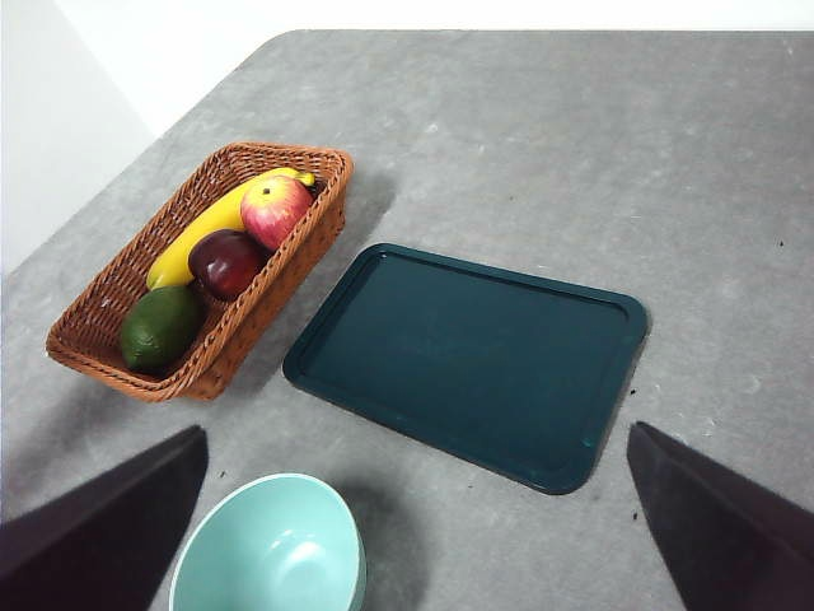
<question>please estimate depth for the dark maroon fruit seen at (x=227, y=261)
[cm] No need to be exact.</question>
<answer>About 52 centimetres from the camera.</answer>
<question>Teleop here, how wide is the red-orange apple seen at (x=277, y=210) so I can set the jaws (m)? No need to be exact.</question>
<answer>Something like 0.07 metres.</answer>
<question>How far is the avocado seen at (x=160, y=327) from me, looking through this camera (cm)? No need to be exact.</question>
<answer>Depth: 50 centimetres.</answer>
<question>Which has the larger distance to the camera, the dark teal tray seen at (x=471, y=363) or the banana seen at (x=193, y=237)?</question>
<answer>My answer is the banana.</answer>
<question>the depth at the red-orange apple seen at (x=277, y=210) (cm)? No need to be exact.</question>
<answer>53 centimetres from the camera.</answer>
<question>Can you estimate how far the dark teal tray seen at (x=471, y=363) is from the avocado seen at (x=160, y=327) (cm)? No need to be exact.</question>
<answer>It comes to 27 centimetres.</answer>
